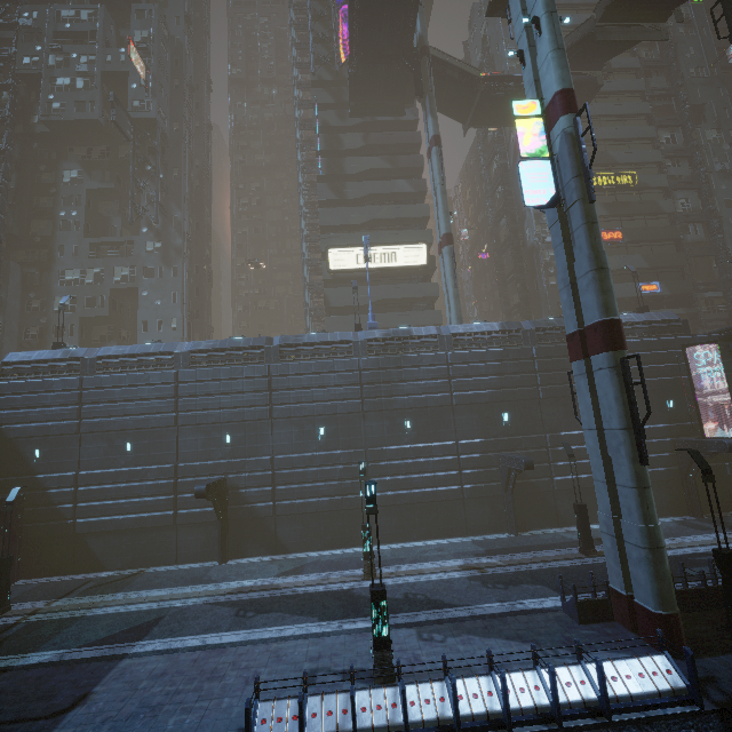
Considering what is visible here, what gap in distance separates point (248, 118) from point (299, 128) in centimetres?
3576

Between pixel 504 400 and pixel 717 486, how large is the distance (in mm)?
15301

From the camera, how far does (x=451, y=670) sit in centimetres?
1083

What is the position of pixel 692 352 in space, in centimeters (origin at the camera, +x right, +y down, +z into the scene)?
(2303, -93, 2581)

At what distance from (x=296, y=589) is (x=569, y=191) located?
20.5 metres

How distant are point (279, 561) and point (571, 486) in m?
18.9

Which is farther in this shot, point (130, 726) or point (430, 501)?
point (430, 501)

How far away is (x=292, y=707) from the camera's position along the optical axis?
900 centimetres

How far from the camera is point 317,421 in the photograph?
946 inches

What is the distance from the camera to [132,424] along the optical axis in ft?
76.3

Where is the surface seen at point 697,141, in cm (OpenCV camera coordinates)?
(3740, -2539, 4134)

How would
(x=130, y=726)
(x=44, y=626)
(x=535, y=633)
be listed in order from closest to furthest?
(x=130, y=726)
(x=535, y=633)
(x=44, y=626)

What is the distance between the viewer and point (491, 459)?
942 inches

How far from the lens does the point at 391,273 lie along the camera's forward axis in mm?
38969

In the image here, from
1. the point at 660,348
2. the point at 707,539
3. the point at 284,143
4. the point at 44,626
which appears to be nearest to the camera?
the point at 44,626

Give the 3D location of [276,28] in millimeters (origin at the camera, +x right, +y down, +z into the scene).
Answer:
(-18521, -69720, 75500)

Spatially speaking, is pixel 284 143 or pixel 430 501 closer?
pixel 430 501

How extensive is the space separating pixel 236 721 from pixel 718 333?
114 feet

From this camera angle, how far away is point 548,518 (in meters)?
23.7

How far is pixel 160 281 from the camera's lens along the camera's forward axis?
130ft

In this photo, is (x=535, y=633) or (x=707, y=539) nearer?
(x=535, y=633)

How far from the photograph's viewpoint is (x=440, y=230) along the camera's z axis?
99.4 ft

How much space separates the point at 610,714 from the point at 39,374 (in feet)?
106
